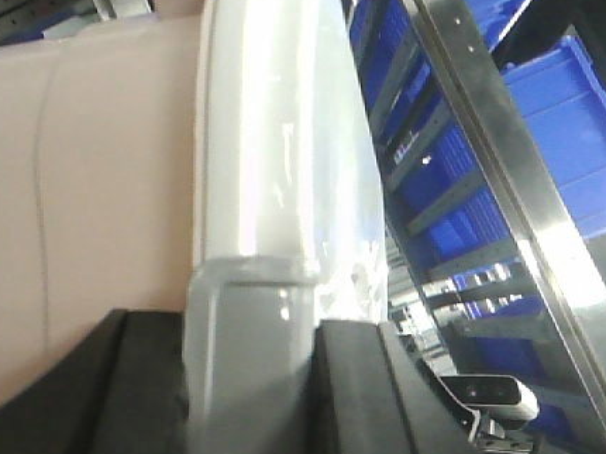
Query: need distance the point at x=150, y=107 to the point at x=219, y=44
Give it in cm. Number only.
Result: 1.6
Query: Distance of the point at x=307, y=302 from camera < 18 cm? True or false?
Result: true
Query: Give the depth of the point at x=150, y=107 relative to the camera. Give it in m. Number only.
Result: 0.115
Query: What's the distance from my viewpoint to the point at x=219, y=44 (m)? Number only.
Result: 0.109
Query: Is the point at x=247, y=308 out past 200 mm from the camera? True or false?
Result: false
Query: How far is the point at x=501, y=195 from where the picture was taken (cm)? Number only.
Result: 98.7
